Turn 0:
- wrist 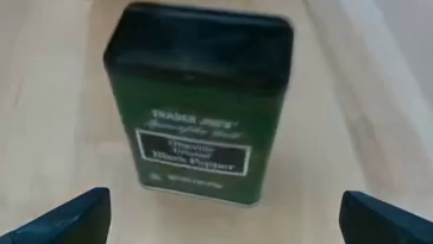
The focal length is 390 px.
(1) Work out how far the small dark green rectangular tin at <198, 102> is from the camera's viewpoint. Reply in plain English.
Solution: About 12.2 cm.
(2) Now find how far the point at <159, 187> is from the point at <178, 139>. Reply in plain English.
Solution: Straight line: 4.1 cm.
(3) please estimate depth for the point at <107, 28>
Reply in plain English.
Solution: The point at <107, 28> sits about 24.7 cm away.
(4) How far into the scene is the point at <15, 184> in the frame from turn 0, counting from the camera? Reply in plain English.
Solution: 17.7 cm or so.
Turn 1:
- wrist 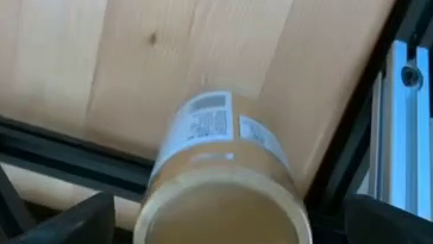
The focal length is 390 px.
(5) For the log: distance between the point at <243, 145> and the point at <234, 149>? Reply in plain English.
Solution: Roughly 0.6 cm in a straight line.
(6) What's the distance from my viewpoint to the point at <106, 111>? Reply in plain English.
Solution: Somewhere near 22.5 cm.
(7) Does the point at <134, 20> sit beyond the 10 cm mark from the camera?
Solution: Yes.
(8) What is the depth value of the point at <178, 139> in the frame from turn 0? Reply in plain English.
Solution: 13.9 cm from the camera.
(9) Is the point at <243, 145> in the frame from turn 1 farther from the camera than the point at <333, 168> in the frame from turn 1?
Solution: No.
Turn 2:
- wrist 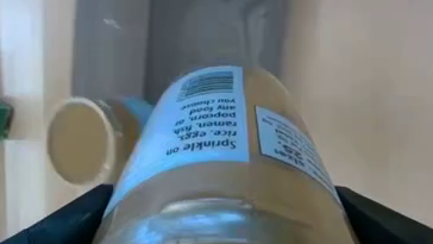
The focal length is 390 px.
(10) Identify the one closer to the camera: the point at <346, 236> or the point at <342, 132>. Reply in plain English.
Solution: The point at <346, 236> sits closer.
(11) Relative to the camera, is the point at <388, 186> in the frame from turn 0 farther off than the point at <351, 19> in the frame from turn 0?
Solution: No.
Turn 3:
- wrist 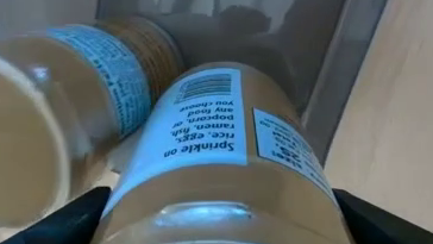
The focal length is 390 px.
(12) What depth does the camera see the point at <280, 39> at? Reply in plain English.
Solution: Roughly 18.9 cm.
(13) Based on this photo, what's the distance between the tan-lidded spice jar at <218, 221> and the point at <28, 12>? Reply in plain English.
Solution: I get 20.1 cm.
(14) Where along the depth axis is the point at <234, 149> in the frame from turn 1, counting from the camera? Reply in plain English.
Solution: Its depth is about 12.5 cm.
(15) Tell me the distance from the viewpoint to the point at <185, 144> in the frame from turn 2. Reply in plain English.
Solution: Close to 8.6 cm.
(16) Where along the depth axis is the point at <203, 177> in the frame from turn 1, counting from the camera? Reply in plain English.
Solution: I'd estimate 11.2 cm.
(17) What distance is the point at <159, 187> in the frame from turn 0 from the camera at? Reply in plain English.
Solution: I'd say 17.1 cm.
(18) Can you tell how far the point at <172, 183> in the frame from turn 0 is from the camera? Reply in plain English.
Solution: Maybe 16.5 cm.
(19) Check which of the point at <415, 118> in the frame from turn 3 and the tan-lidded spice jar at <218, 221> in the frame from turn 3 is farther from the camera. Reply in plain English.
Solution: The point at <415, 118> in the frame from turn 3 is further away.
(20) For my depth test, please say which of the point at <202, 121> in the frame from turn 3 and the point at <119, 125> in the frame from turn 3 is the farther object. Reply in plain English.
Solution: That's the point at <119, 125> in the frame from turn 3.
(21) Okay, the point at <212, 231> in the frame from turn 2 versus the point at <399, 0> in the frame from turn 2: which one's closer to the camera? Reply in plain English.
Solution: The point at <212, 231> in the frame from turn 2 is closer to the camera.
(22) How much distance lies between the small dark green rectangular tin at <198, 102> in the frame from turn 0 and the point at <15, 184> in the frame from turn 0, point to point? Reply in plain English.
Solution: Roughly 11.3 cm in a straight line.
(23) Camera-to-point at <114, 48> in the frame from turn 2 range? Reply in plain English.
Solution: 35.6 cm from the camera.
